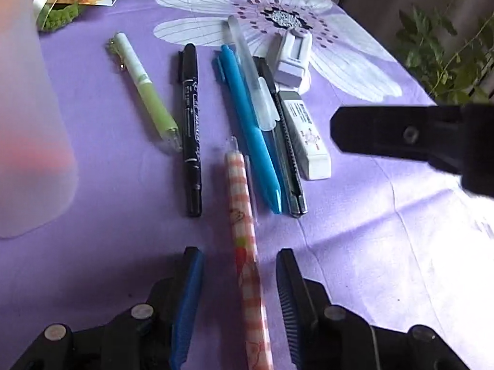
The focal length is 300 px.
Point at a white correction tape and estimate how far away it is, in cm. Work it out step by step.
Location: (293, 57)
Endpoints: (277, 50), (309, 64)
Size in pixels = sqrt((309 - 277)**2 + (64 - 50)**2) = 35 px
True size ~ 2.6 cm
Depth = focal length * true size / size in pixels = 300 * 2.6 / 35 = 22.3 cm
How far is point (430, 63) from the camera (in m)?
0.43
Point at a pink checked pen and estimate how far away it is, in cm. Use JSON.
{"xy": [248, 268], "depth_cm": 12.4}
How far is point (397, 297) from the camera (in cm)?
13.5
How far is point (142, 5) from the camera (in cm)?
24.1
